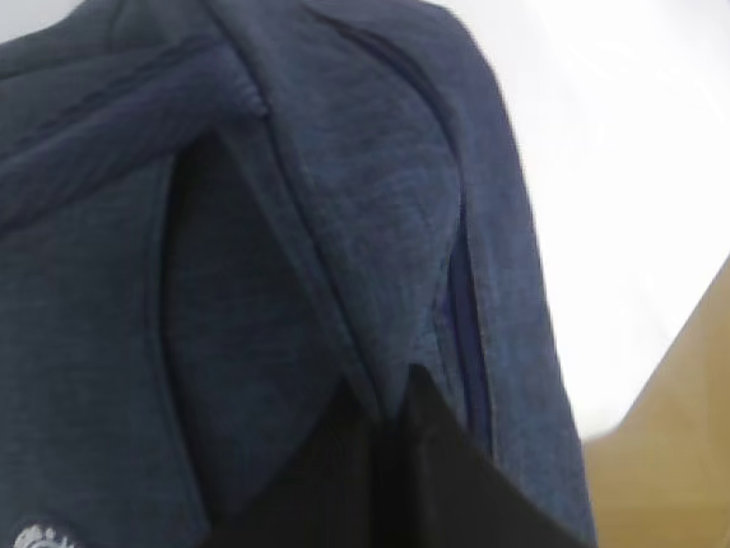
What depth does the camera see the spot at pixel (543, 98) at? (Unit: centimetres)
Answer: 49.3 cm
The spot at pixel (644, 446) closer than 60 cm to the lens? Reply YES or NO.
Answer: YES
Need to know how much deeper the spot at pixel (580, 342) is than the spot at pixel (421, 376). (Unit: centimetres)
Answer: 36.9 cm
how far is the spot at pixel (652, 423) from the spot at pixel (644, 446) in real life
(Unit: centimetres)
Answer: 2.1 cm
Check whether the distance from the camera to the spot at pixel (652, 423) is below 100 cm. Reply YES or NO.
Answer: YES
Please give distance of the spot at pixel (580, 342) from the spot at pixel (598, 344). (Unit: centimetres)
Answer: 1.8 cm
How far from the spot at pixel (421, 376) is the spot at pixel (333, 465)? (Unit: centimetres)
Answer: 3.1 cm
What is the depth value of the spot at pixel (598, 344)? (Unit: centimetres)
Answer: 48.8 cm
